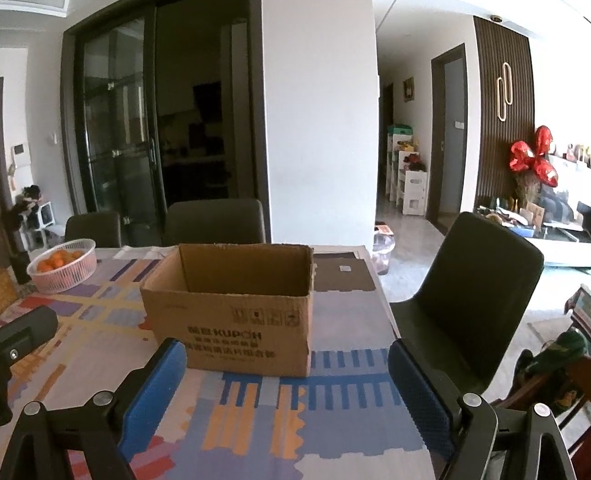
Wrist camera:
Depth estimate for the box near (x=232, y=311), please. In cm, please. 33.0 centimeters
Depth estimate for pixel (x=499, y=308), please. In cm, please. 54.2 centimeters
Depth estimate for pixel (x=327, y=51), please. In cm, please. 123.3 centimeters
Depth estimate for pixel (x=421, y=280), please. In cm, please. 204.2 centimeters
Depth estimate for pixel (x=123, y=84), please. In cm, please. 143.9 centimeters
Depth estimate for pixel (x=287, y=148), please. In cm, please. 145.0 centimeters
